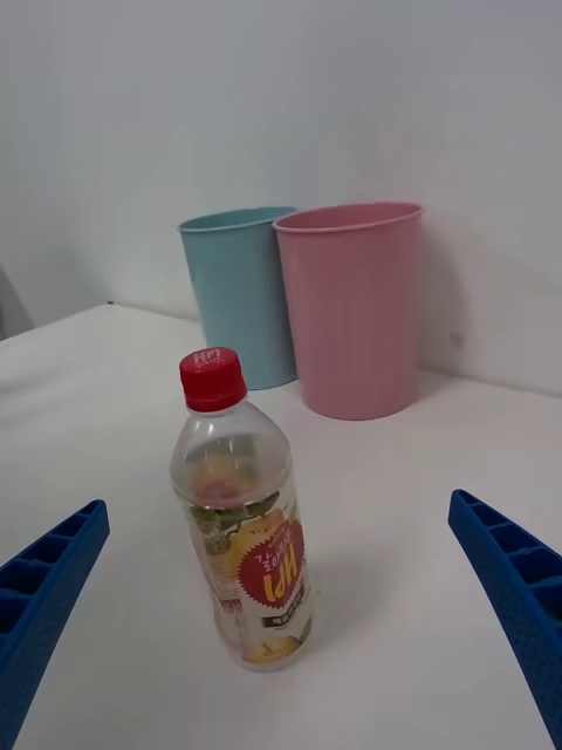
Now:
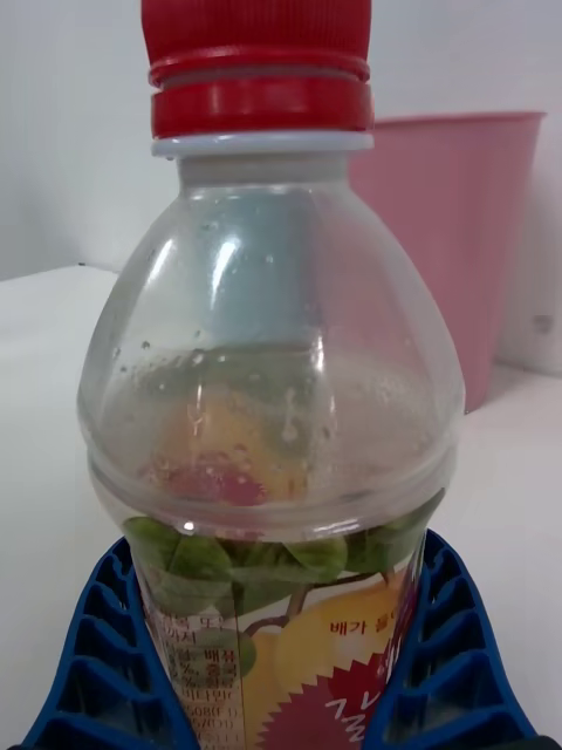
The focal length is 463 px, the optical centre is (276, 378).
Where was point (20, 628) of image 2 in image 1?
[112, 554]
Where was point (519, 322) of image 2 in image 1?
[441, 339]
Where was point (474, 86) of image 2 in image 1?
[388, 176]
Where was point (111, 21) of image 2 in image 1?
[124, 120]
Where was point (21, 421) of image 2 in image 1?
[87, 436]
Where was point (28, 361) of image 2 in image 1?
[83, 391]
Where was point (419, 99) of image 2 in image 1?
[353, 183]
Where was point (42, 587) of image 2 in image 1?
[121, 533]
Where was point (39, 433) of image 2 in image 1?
[101, 443]
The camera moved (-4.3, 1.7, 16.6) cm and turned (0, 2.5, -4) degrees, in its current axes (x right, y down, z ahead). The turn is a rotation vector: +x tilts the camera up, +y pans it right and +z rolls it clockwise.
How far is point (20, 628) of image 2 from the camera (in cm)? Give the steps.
In image 1: (112, 554)
Lens distortion: small
Corrected for the turn = (112, 554) rotated by (0, -2.5, 4) degrees = (77, 544)
Shift in y = 544 - 628 = -84 px
Pixels from centre = 544 - 378 = 166 px
Depth = (focal length * move down - pixels from centre * move ahead) / shift = (463 * 1.7 - 166 * 16.6) / (-84) = (787.1 - 2755.6) / (-84) = -1968.5 / (-84) = 23.4 cm
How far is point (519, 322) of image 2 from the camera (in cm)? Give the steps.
In image 1: (441, 339)
Lens distortion: small
Corrected for the turn = (441, 339) rotated by (0, -2.5, 4) degrees = (421, 350)
Shift in x = 421 - 519 = -98 px
Pixels from centre = 421 - 276 = 145 px
Depth = (focal length * move right - pixels from centre * move ahead) / shift = (463 * (-4.3) - 145 * 16.6) / (-98) = (-1990.9 - 2407) / (-98) = -4397.9 / (-98) = 44.9 cm
